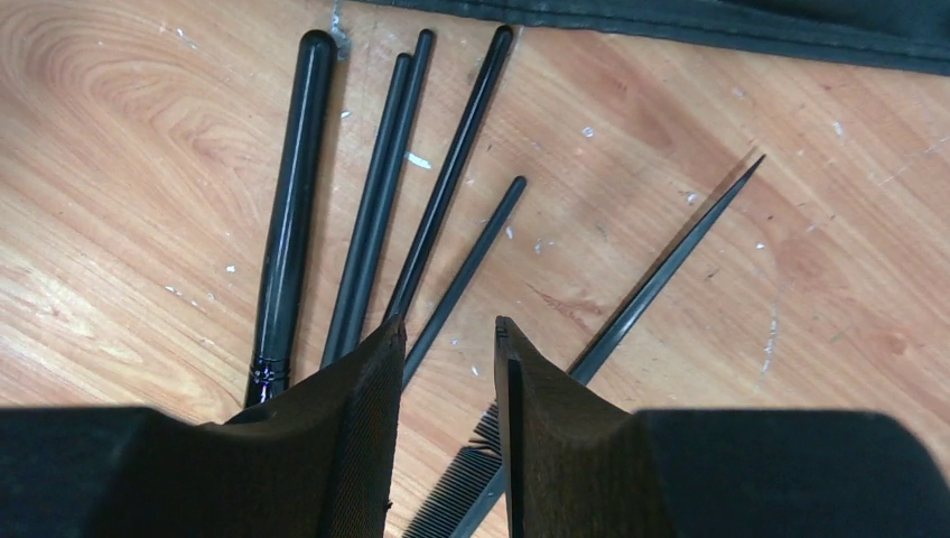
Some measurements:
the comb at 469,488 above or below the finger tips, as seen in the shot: Below
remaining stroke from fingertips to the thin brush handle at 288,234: 2.7 cm
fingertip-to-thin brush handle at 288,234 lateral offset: Left: 5.3 cm
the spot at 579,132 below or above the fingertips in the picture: Above
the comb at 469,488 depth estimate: 19.9 cm
